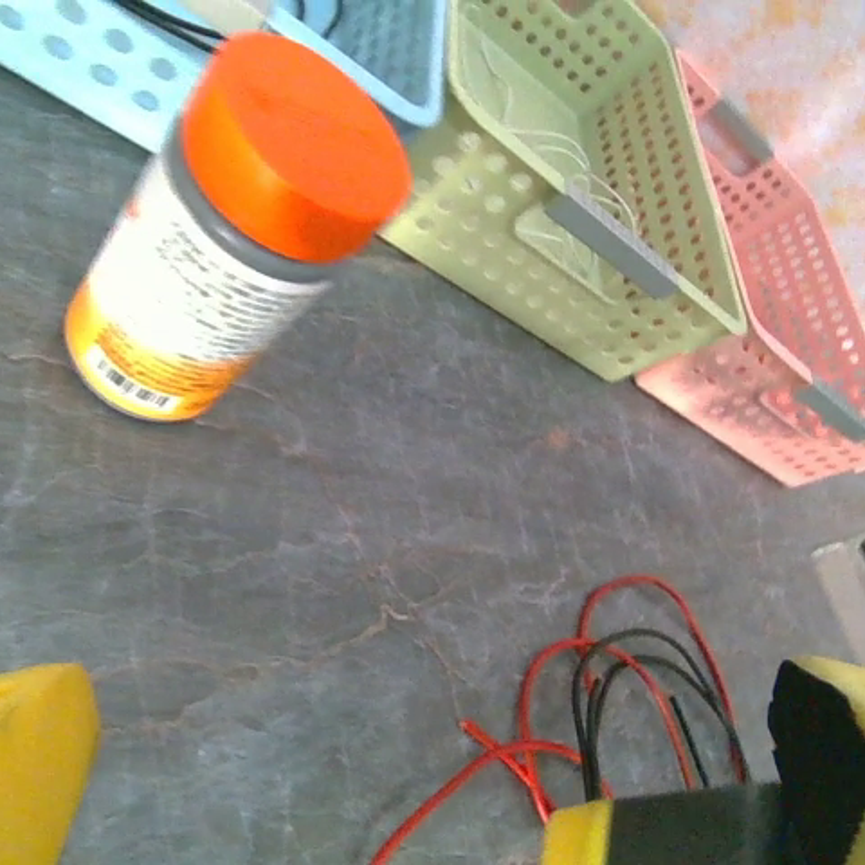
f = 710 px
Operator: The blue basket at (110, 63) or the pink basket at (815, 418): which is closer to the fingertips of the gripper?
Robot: blue basket
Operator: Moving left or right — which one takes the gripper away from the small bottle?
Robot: right
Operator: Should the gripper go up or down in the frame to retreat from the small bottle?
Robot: down
